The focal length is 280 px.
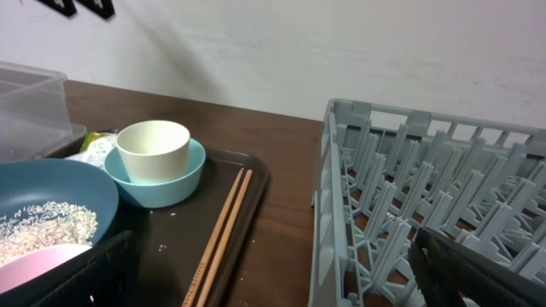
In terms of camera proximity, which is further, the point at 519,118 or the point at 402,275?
the point at 519,118

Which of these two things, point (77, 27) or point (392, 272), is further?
point (77, 27)

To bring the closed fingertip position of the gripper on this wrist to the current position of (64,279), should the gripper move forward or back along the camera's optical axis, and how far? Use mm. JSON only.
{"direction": "back", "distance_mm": 32}

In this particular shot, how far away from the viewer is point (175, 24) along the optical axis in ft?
1.89

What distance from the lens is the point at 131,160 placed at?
27.9 centimetres

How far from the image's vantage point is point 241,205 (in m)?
0.34

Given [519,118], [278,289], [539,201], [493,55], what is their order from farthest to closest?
[519,118]
[493,55]
[539,201]
[278,289]

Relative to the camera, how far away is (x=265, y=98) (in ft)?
2.01

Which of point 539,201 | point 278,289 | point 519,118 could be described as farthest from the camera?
point 519,118

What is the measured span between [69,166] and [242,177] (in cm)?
20.7

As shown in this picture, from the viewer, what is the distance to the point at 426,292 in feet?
0.28

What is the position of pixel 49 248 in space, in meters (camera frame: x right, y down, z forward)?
(-0.137, 0.059, 0.169)

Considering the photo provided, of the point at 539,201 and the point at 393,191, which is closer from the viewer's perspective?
the point at 393,191

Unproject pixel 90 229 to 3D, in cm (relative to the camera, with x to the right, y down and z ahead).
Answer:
(-18.6, 8.1, 28.5)

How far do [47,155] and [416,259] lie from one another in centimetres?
47.6

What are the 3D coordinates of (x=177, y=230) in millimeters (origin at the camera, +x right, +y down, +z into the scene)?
(-104, 87, 306)

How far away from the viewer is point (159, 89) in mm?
652

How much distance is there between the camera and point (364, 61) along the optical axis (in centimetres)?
54.3

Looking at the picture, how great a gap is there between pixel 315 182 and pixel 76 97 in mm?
550

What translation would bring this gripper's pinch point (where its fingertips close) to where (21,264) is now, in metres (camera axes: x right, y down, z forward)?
(-0.148, 0.032, 0.069)

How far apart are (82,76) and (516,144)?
2.919 feet

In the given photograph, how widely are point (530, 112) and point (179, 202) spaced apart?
65.8 cm

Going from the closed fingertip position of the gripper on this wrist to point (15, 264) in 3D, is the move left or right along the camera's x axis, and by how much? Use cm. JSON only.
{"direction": "left", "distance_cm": 15.0}

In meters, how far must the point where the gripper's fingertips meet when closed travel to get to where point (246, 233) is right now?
0.22

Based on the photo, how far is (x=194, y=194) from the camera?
0.36 metres

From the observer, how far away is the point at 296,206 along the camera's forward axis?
0.36 meters

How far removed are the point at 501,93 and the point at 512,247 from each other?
0.34 meters
